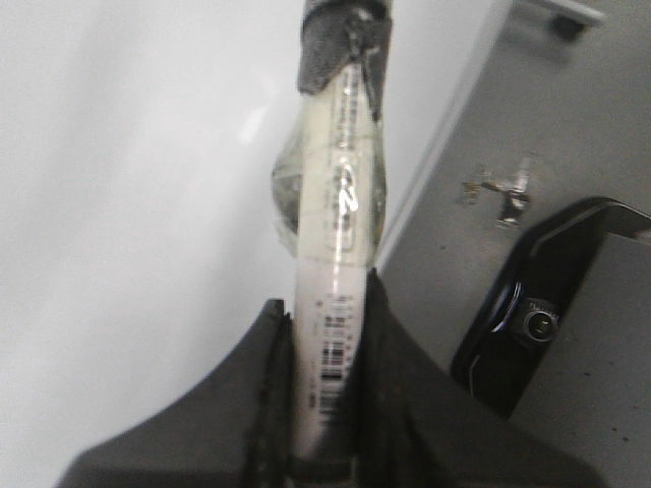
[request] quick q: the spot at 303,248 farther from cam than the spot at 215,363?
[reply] nope
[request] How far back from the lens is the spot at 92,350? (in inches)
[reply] 10.2 inches
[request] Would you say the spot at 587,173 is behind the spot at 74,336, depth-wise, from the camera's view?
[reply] yep
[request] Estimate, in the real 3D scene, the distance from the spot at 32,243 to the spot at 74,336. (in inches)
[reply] 2.2 inches
